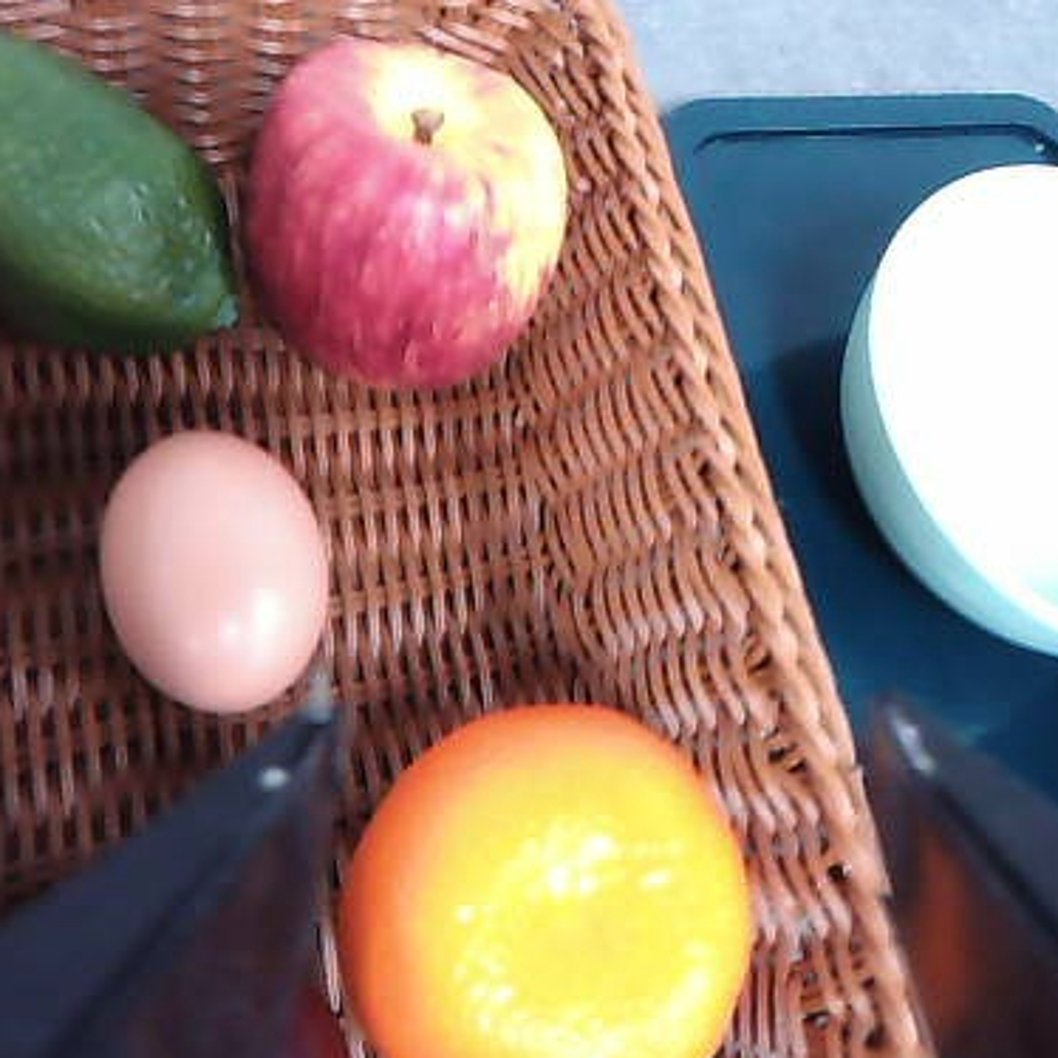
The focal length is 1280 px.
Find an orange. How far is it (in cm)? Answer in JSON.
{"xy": [544, 898], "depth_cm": 22.6}
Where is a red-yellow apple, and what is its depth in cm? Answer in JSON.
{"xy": [405, 210], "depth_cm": 26.3}
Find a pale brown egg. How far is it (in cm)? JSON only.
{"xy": [213, 541], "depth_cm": 25.4}
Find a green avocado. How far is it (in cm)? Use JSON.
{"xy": [24, 173], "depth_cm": 25.7}
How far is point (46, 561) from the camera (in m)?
0.279
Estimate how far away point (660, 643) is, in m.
0.291
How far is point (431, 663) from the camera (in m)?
0.301
